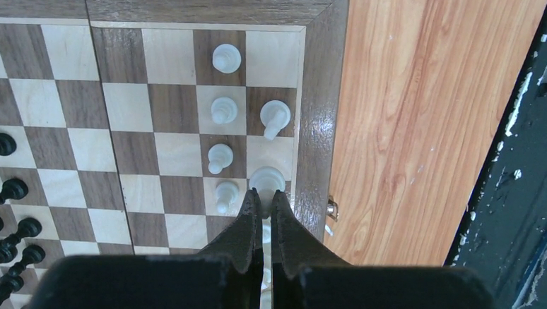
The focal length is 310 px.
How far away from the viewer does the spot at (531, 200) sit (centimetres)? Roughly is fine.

23 centimetres

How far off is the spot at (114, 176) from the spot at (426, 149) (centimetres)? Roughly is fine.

22 centimetres

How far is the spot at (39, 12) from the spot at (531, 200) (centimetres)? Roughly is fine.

35 centimetres

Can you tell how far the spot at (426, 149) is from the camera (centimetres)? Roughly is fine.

22 centimetres

